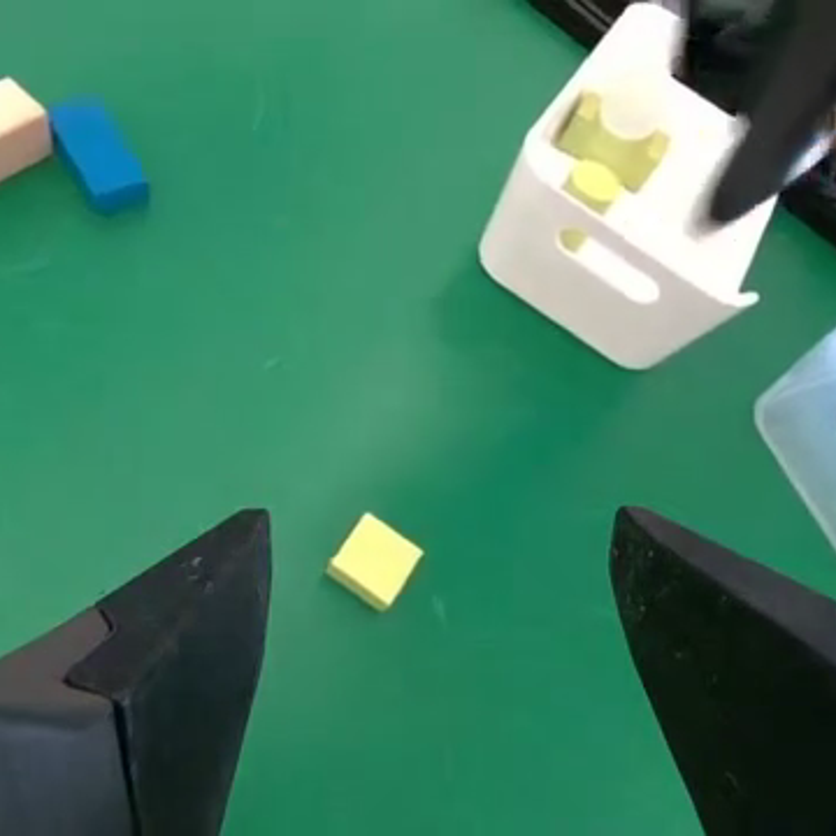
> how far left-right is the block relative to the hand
8 mm left
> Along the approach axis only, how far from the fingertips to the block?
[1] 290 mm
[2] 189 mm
[2] 189 mm
